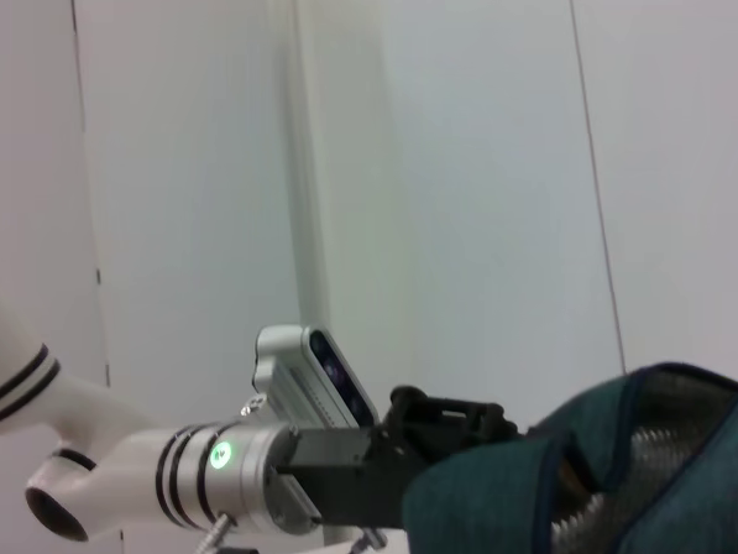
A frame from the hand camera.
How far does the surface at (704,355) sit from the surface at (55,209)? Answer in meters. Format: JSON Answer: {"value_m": 1.176}
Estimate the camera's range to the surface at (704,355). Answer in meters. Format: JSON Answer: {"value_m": 0.643}
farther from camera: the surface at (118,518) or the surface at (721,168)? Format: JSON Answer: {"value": "surface at (721,168)"}
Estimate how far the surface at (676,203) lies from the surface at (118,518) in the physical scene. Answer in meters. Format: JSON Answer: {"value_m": 0.510}
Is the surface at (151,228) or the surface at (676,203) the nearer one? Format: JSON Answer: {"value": "surface at (676,203)"}
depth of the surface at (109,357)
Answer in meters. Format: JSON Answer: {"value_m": 1.400}
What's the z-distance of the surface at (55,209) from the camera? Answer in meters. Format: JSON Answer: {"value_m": 1.410}
